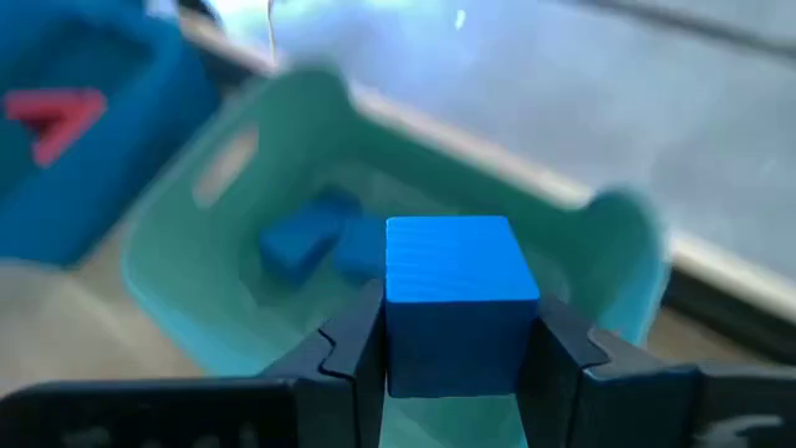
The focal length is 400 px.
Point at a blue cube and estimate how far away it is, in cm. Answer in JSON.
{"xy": [460, 299], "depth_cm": 7.8}
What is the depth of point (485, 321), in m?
0.080
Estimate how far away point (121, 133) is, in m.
0.254
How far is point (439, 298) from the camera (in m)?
0.078
